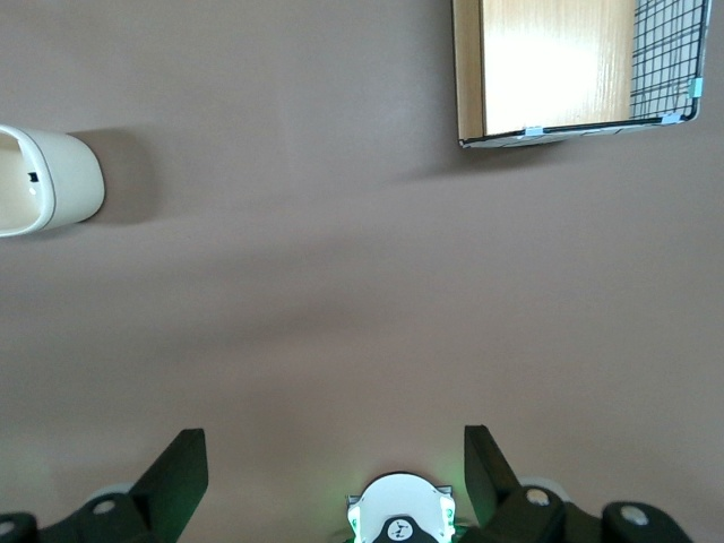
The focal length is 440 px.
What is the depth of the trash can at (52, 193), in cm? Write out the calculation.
Physical size ≈ 11.8 cm
Endpoints: (52, 132), (52, 227)
Size in pixels = 227 - 132 = 95 px
Distance = focal length * physical size / size in pixels = 440 * 11.8 / 95 = 54.7 cm
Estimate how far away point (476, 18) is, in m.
0.461
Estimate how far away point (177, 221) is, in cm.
64.9
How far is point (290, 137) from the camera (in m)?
0.616
